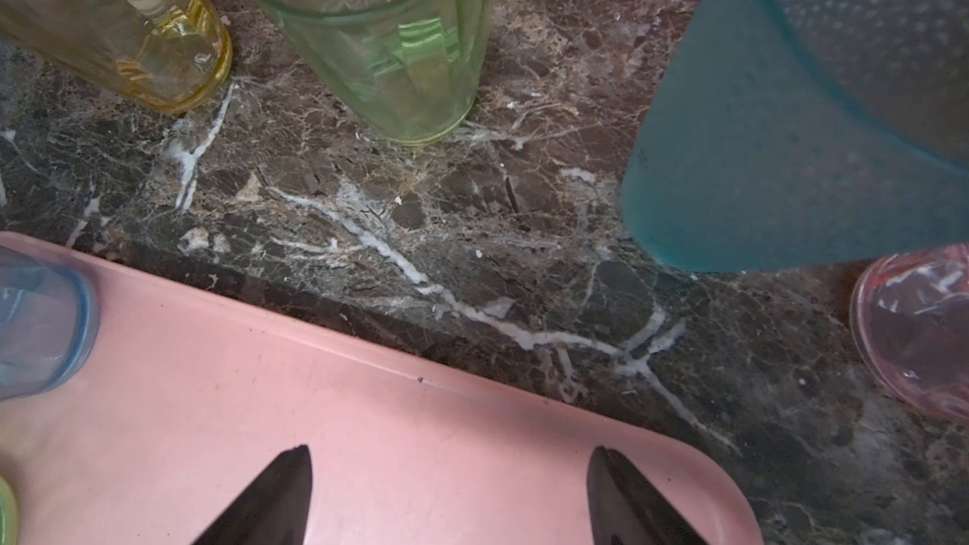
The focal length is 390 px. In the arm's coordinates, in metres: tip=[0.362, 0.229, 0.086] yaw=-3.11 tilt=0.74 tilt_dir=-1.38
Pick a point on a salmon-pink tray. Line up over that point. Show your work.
Salmon-pink tray: pixel (453, 460)
Where the gripper would land: (466, 427)
Offset right in the image: about -0.005 m
Offset up in the image: about -0.012 m
Image right, in the arm's axes = (cos(yaw), sin(yaw)) = (cos(-3.11), sin(-3.11)) = (-1.000, -0.032)
Image up, in the arm's axes = (-sin(yaw), cos(yaw)) = (0.032, -1.000)
Move = offset right * image right + offset up * image up = -0.005 * (-1.000, -0.032) + (-0.012) * (0.032, -1.000) = (0.005, 0.012) m
Target = tip + move = (0.362, 0.229) + (0.005, 0.012) = (0.367, 0.241) m
Distance to move = sqrt(0.005^2 + 0.012^2) = 0.013 m
Lined up before the move (within 0.02 m)? 0.013 < 0.02, so yes
